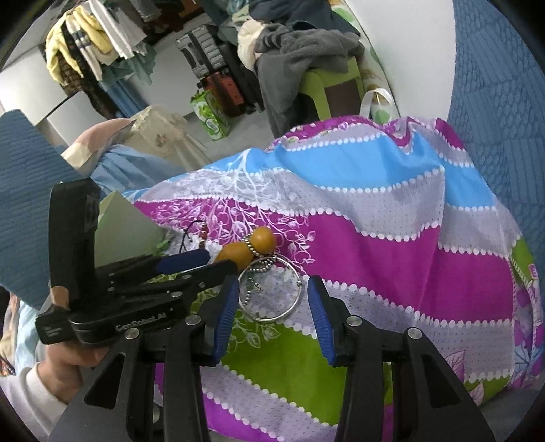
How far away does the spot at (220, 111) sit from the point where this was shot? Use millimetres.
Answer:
1316
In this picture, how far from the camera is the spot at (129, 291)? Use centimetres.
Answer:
11.5
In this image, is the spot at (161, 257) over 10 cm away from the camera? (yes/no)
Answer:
Yes
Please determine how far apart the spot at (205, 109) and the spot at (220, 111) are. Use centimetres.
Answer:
17.7
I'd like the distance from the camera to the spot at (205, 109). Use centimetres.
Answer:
116.5
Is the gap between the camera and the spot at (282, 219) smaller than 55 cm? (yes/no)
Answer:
Yes
